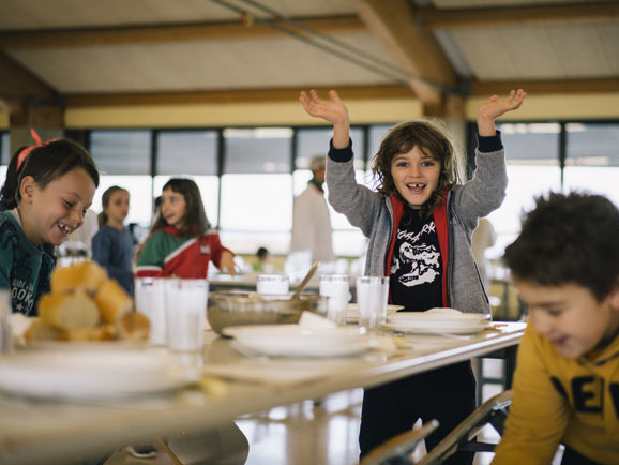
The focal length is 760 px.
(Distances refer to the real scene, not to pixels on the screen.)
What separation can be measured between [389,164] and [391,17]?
19.3ft

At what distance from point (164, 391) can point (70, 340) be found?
25cm

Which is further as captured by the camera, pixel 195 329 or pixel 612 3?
pixel 612 3

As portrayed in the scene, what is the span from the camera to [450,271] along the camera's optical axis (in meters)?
2.04

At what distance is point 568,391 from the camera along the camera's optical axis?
1288mm

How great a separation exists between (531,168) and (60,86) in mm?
6730

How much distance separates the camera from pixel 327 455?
3331 mm

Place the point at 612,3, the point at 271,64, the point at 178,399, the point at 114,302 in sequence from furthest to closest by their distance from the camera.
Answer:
the point at 271,64 > the point at 612,3 > the point at 114,302 > the point at 178,399

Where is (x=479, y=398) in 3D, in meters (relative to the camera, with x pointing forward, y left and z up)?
(4.10, -0.92, -0.89)

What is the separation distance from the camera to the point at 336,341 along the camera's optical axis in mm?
1149

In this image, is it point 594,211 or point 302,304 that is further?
point 302,304

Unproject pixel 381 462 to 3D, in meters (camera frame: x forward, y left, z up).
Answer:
(1.03, -0.10, -0.31)

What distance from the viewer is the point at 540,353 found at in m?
1.30

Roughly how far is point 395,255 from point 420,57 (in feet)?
22.3

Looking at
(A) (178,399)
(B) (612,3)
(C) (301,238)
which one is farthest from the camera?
(B) (612,3)

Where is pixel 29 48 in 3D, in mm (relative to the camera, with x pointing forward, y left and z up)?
(10109, 3718, 2438)

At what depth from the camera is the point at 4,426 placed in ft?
2.21

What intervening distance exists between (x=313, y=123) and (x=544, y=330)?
9157 mm

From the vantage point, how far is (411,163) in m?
2.16

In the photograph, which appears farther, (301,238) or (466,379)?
(301,238)

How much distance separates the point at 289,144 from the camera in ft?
33.9

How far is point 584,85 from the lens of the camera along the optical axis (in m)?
9.03

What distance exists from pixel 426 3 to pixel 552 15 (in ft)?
4.46
